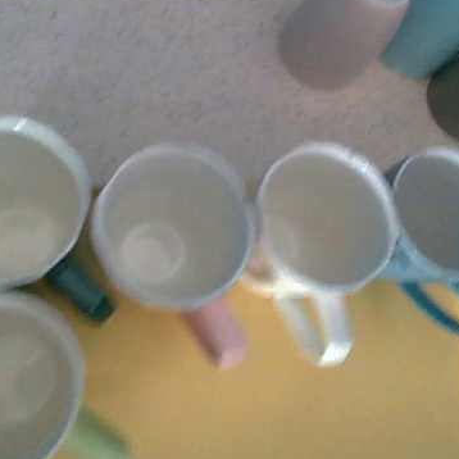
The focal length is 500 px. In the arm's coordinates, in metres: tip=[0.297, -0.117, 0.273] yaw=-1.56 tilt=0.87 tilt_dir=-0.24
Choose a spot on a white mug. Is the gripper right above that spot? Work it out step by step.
White mug: at (328, 226)
Where the gripper would land: (119, 359)
Gap right in the picture ≈ 0.114 m
Gap up in the picture ≈ 0.077 m
Picture right, in the arm's axes = (cos(yaw), sin(yaw)) = (cos(-1.56), sin(-1.56)) = (0.011, -1.000)
Picture up, in the arm's axes = (-sin(yaw), cos(yaw)) = (1.000, 0.011)
Move = gap right × picture right + gap up × picture up = 0.114 × (0.011, -1.000) + 0.077 × (1.000, 0.011) = (0.078, -0.113) m
New position = tip + move = (0.297, -0.117) + (0.078, -0.113) = (0.375, -0.230) m
Length of the move = √(0.078² + (-0.113)²) = 0.137 m
Lined up (within 0.02 m)? 0.137 ≥ 0.02, so no
